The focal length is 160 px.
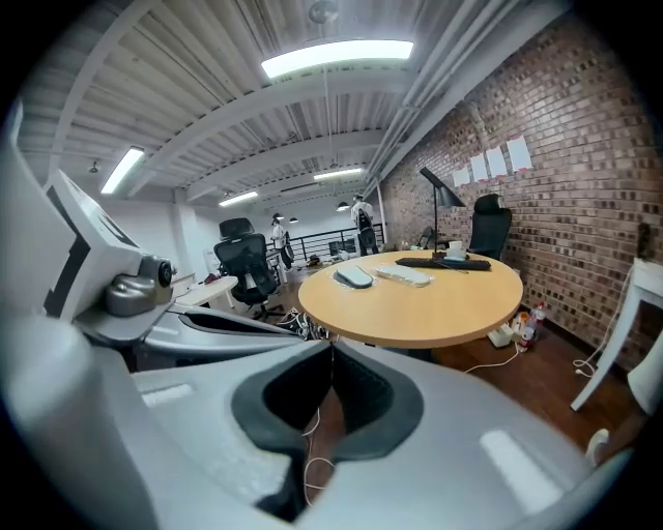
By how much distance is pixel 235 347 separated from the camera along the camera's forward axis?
0.08 meters

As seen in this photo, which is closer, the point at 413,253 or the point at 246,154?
the point at 413,253

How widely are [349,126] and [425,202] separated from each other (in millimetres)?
2141

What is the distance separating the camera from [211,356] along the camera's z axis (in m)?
0.07

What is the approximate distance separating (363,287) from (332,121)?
127.04 inches

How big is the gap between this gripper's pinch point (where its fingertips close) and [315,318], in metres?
0.36

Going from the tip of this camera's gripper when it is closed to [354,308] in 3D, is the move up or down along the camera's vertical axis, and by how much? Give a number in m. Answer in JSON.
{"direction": "down", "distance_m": 0.081}

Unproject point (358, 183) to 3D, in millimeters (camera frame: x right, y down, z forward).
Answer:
(900, -2769, 4999)

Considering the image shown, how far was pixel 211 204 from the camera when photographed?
4109 millimetres

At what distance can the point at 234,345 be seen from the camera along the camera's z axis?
7.8 centimetres

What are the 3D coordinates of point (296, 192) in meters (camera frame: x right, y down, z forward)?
(-1.215, -2.434, 4.934)

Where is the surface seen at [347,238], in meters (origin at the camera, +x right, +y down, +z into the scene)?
(0.492, -0.847, 5.145)

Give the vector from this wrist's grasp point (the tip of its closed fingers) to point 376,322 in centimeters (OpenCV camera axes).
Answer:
(11.5, 9.2, 26.0)

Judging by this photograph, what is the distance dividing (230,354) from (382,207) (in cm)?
568.4

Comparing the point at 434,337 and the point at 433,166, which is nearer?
the point at 434,337

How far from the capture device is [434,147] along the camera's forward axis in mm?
1880

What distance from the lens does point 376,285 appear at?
1.957 ft

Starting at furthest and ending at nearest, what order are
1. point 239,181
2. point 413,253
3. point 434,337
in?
point 239,181
point 413,253
point 434,337

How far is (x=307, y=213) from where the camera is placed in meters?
5.16

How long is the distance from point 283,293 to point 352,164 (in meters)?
4.32

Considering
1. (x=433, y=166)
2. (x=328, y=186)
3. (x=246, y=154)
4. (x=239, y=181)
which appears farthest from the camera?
(x=328, y=186)

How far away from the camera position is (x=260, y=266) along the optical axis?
1.57m

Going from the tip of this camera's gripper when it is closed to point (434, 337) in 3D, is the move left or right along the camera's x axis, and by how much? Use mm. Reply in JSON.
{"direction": "right", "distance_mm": 214}

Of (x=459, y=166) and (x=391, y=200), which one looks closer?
(x=459, y=166)

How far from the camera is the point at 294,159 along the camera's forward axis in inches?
115.78

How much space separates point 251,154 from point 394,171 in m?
3.54

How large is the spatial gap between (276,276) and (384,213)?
459.4cm
